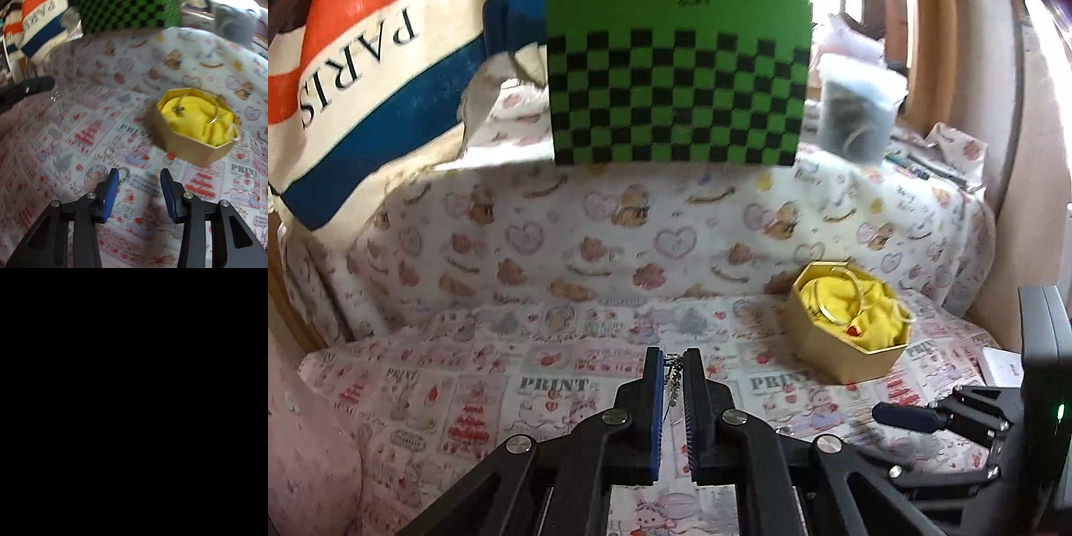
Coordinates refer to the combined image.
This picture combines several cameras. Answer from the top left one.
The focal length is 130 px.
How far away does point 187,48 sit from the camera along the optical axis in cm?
15.1

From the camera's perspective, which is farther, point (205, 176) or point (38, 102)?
point (38, 102)

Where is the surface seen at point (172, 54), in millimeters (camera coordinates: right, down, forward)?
(61, -131, 171)

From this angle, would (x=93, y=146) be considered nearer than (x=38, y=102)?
Yes

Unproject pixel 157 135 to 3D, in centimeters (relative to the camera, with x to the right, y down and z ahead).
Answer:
(3.3, 0.3, 17.5)

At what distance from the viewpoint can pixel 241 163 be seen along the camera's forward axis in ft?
0.420

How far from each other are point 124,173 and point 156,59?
190mm

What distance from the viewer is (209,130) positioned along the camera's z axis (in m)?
0.150

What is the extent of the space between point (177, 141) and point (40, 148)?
0.691 ft

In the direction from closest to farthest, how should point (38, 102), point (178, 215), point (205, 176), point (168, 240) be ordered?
point (178, 215), point (168, 240), point (205, 176), point (38, 102)

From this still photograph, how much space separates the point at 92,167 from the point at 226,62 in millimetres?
245

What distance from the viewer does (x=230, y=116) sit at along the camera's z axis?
0.147 m

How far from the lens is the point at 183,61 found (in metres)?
0.169

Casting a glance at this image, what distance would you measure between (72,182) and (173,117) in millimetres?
158

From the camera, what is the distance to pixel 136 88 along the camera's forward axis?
261 millimetres

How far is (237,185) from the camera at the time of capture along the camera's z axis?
10.9 centimetres

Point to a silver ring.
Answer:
[124,175]

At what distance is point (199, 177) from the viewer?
0.130 meters
